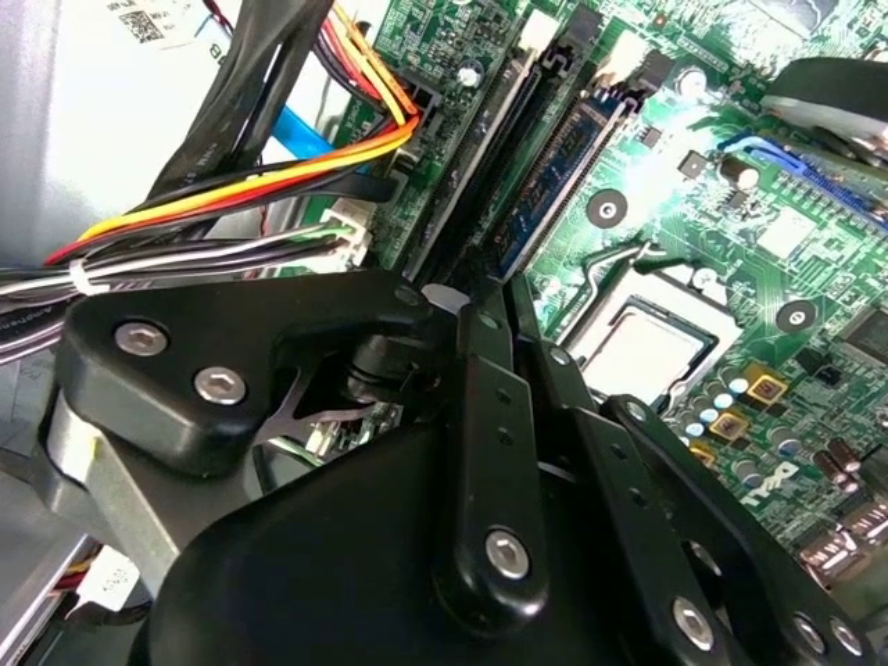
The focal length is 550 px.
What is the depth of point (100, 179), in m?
0.184
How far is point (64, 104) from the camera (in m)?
0.173
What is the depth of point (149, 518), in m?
0.067
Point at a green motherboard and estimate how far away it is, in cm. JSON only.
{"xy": [784, 249], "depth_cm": 16.7}
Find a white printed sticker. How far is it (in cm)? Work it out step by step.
Location: (108, 582)
Endpoints: (86, 576), (127, 600)
Size in pixels = sqrt((127 - 86)**2 + (600 - 576)**2) = 48 px
Physical size ~ 1.3 cm
Distance = focal length * physical size / size in pixels = 550 * 1.3 / 48 = 14.9 cm
